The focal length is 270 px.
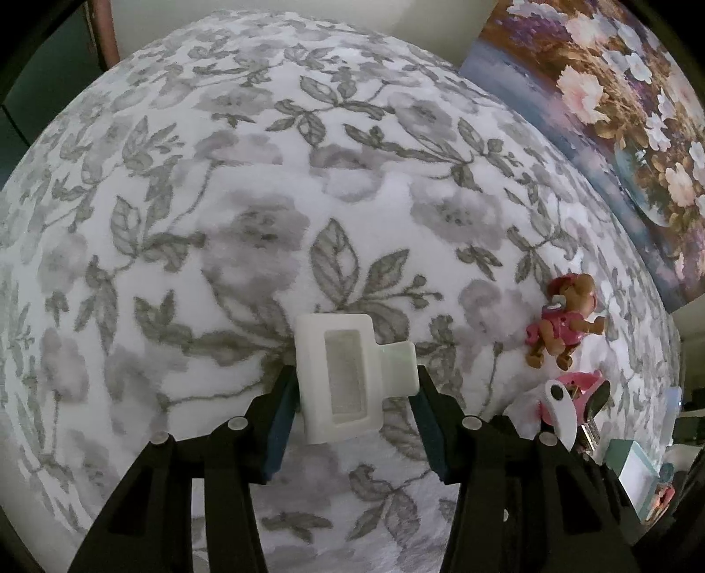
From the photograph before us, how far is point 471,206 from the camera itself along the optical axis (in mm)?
173

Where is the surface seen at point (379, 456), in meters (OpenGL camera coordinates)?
(0.015, -0.082, -0.127)

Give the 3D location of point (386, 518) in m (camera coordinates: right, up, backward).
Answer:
(0.020, -0.122, -0.118)

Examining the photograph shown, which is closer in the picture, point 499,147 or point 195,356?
point 195,356

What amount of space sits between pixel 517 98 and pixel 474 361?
351 millimetres

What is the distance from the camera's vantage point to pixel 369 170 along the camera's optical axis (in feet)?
0.527

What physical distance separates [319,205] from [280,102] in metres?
0.120

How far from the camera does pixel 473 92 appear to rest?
0.778 feet

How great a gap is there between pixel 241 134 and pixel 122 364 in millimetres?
175

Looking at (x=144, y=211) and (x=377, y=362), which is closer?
(x=377, y=362)

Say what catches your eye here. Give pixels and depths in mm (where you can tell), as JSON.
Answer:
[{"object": "flowered cloth", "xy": [220, 221], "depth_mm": 142}, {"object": "white hair clip", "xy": [348, 375]}]

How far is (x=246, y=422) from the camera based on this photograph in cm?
7.5

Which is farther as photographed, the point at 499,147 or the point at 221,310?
the point at 499,147

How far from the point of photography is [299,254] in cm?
14.6

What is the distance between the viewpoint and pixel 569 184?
0.227 metres

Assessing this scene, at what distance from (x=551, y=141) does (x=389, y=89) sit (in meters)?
0.243

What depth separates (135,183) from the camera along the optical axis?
138mm

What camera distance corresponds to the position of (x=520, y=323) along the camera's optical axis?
162 mm
